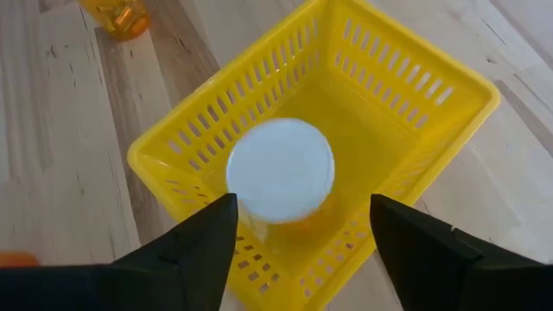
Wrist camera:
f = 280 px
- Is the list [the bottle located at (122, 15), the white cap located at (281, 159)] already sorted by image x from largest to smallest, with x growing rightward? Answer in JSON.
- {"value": "no"}
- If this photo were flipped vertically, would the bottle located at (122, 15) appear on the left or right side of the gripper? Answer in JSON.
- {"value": "left"}
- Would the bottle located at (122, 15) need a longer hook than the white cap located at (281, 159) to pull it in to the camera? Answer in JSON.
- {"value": "yes"}
